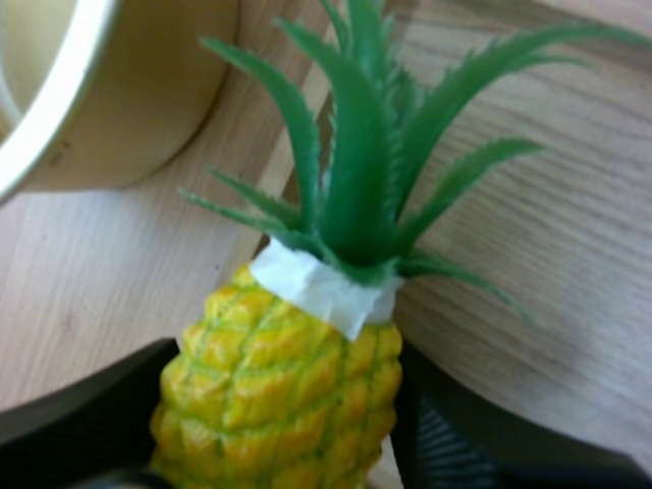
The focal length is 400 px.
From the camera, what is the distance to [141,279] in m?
0.162

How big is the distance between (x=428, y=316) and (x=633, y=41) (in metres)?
0.084

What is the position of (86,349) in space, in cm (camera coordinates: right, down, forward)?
(-10.9, 4.6, 17.6)

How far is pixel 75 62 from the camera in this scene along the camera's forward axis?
0.258 feet

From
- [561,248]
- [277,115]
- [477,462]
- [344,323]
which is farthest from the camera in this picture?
[277,115]

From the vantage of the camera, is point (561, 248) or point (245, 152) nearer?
point (561, 248)

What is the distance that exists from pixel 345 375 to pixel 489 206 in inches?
2.42

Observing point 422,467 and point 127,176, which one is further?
point 127,176

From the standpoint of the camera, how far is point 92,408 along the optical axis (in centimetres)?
7.6

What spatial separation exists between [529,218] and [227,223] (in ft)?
0.326

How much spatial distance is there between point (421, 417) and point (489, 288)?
4.3 cm

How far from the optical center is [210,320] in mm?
84

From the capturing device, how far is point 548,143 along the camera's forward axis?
10.1cm

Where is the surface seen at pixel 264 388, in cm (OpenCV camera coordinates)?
(-1.2, 2.6, 7.3)

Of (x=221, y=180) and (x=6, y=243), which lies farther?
(x=6, y=243)

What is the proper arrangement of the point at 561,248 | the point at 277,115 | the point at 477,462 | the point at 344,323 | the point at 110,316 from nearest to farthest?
the point at 477,462 → the point at 344,323 → the point at 561,248 → the point at 277,115 → the point at 110,316

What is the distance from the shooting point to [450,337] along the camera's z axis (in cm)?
11.4

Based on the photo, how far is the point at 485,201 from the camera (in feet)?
0.353

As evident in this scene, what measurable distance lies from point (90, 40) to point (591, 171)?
117mm

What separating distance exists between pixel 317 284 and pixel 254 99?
0.273ft

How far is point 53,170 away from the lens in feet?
0.345

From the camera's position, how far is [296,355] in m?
0.076

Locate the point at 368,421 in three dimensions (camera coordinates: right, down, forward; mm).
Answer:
(9, 37, 84)
